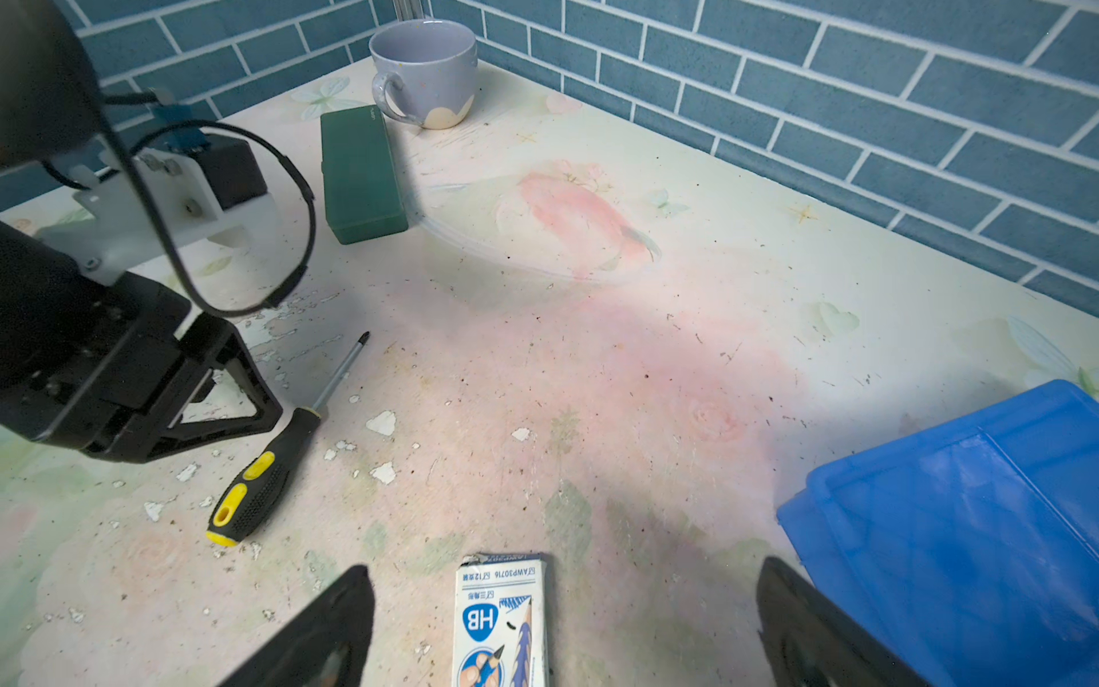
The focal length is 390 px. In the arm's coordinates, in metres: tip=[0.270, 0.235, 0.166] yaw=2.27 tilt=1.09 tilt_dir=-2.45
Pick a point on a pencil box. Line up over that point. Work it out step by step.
Pencil box: at (503, 624)
Where the gripper would land: (550, 619)
Error right in the picture ≈ -0.025 m
Error up in the picture ≈ -0.004 m
Picture right, in the arm's axes = (cos(yaw), sin(yaw)) = (cos(2.27), sin(2.27)) = (-0.644, 0.765)
Picture up, in the arm's axes = (-sin(yaw), cos(yaw)) = (-0.765, -0.644)
Move = error right · picture right + error up · picture up = -0.025 · (-0.644, 0.765) + (-0.004) · (-0.765, -0.644) = (0.019, -0.017) m
Goal = tip + move = (0.270, 0.235) + (0.019, -0.017) = (0.289, 0.218) m
Length of the move = √(0.019² + (-0.017)²) = 0.025 m
Lined up before moving (within 0.02 m)? 0.025 ≥ 0.02, so no
